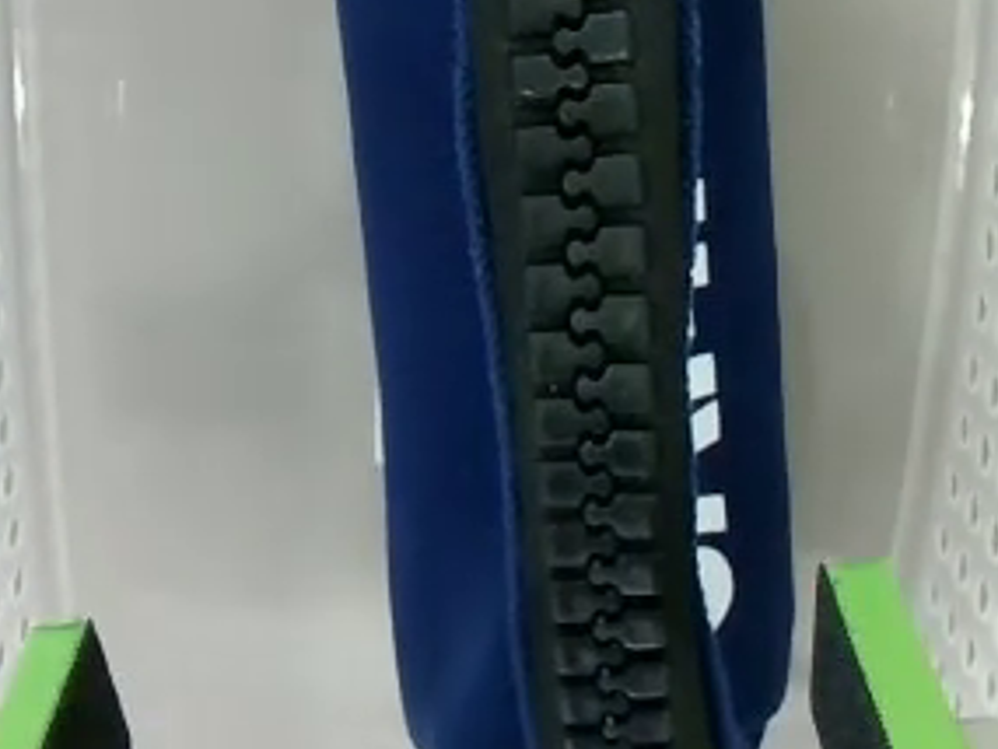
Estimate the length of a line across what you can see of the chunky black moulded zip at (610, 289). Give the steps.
Actual size: about 2.2 cm
Endpoints: (497, 300), (689, 283)
Size in pixels = sqrt((689 - 497)^2 + (300 - 283)^2) = 193 px
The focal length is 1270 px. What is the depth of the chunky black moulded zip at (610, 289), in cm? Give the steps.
Depth = focal length * actual size / size in pixels = 1270 * 2.2 / 193 = 14.5 cm
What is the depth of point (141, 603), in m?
0.28
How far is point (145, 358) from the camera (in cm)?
26.1
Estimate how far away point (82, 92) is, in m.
0.25
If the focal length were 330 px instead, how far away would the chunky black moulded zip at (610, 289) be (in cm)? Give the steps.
Depth = focal length * actual size / size in pixels = 330 * 2.2 / 193 = 3.8 cm
